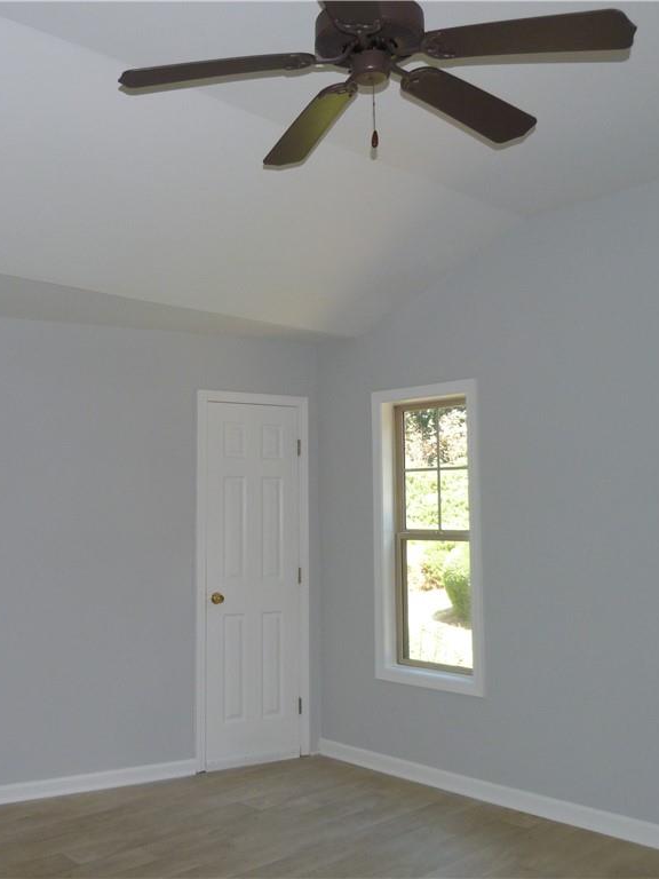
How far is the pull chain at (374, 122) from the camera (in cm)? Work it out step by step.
Endpoints: (374, 88), (374, 157)
Real span ≈ 18.4 cm
Apparent span = 157 - 88 = 69 px
Focal length ≈ 850 px
Distance = focal length × real span / apparent span = 850 × 18.4 / 69 = 226.7 cm
